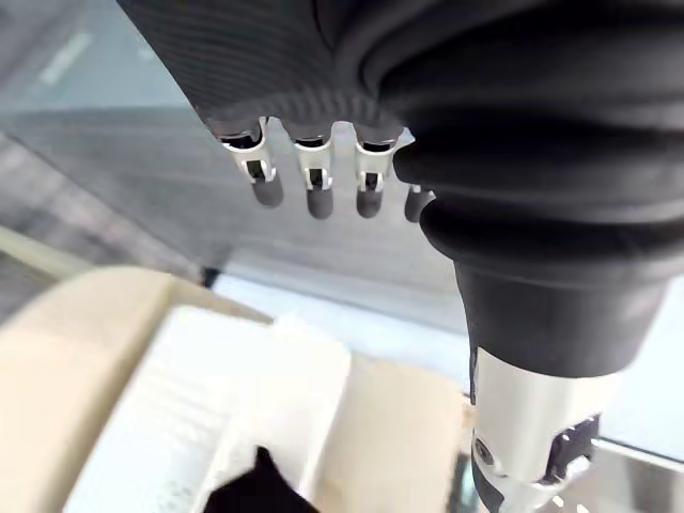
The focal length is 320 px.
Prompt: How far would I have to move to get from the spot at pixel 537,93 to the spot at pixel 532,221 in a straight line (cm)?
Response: 2.2 centimeters

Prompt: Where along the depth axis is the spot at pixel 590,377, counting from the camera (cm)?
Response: 7.7 centimeters

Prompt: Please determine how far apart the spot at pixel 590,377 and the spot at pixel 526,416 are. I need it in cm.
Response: 2.4 centimeters

